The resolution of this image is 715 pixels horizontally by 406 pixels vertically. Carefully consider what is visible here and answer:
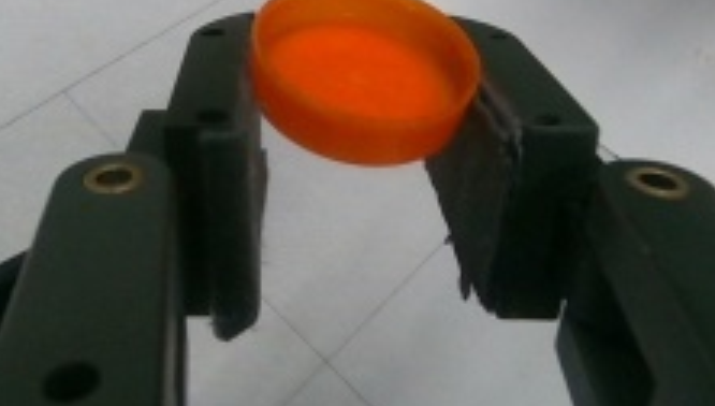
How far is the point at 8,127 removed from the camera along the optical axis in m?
0.16

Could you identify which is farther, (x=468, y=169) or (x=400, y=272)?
(x=400, y=272)

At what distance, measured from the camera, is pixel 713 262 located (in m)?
0.07

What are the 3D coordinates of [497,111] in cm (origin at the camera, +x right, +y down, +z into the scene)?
(1.8, -1.2, 9.1)

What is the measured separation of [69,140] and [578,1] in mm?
158

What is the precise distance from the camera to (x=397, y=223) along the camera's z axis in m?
0.17

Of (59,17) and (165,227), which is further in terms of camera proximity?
(59,17)

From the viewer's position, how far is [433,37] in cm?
10.4

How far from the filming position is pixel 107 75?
173mm

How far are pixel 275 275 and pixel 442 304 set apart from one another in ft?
0.12

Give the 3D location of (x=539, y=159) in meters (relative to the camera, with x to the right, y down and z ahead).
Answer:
(0.021, -0.005, 0.085)

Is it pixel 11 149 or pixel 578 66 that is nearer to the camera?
pixel 11 149

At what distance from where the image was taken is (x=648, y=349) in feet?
0.22

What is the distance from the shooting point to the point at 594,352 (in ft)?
0.27

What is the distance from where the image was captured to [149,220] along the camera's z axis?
0.228 ft

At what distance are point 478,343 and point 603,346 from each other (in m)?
0.08

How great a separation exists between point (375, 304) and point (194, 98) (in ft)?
0.27
